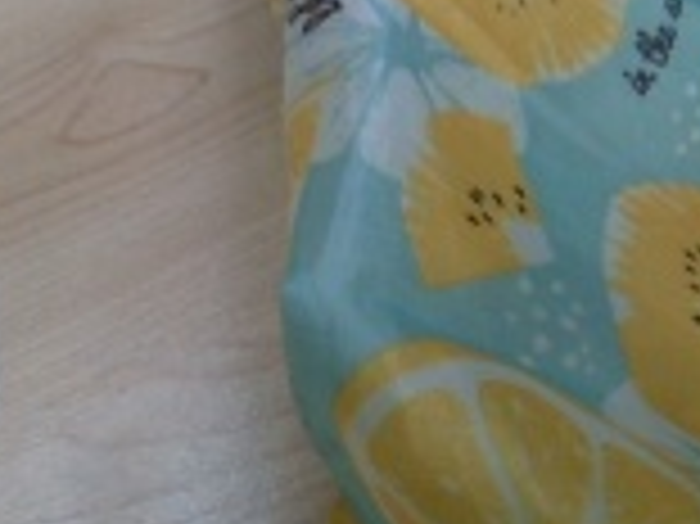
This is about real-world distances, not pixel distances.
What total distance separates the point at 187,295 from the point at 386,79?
0.202 ft

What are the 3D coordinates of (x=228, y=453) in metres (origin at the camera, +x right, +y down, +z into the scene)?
(-0.021, 0.032, 0.168)

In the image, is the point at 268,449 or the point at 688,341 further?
the point at 268,449

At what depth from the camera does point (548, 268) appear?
142 millimetres

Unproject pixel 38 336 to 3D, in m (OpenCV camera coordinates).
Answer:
(-0.055, 0.013, 0.171)

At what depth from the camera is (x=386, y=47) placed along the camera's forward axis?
0.461ft

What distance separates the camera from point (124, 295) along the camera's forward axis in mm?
175

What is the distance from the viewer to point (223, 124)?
0.190 metres

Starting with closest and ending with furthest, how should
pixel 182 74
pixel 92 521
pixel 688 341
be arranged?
pixel 688 341 → pixel 92 521 → pixel 182 74

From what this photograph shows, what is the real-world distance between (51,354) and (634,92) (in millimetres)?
106

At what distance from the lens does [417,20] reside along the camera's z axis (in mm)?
146

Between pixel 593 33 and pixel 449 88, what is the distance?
30mm

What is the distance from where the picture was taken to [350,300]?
0.119 meters

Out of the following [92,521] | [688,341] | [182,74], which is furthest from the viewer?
[182,74]

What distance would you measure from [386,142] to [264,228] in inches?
2.28

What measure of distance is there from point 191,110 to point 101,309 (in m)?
0.043

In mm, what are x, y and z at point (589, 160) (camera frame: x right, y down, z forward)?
(34, -15, 142)

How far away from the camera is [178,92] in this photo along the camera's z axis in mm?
191

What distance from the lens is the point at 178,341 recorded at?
17.4 cm

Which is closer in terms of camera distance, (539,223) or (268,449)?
(539,223)

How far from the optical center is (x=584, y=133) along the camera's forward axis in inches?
5.61

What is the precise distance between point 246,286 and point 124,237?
0.024 metres
